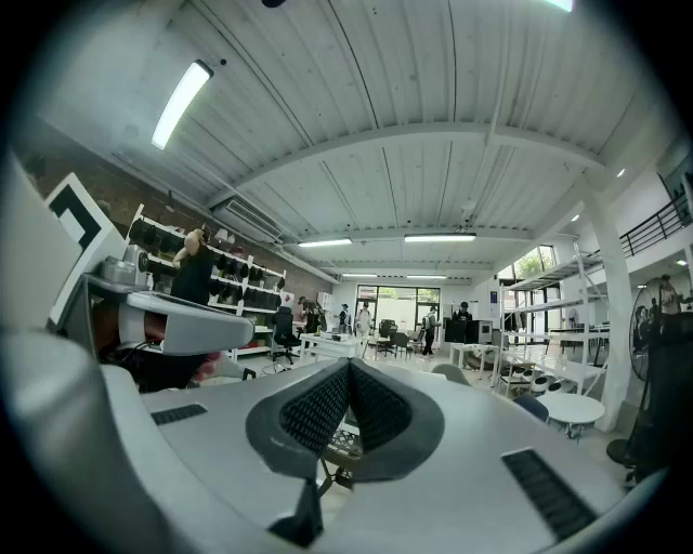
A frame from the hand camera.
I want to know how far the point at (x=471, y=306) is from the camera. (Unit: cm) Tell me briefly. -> In this image, the depth of the point at (x=471, y=306) is roughly 464.0 cm.
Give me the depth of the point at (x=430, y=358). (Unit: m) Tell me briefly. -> Relative to the camera, the point at (x=430, y=358) sits at a depth of 4.124 m.
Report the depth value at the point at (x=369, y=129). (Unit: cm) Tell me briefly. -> The z-distance from the camera to the point at (x=369, y=129) is 133.8 cm.
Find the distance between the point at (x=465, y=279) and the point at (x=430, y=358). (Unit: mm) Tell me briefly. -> The point at (x=430, y=358) lies at a distance from the point at (x=465, y=279) of about 2694 mm.
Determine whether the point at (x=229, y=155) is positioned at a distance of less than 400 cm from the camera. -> yep
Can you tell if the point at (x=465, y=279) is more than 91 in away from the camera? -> yep
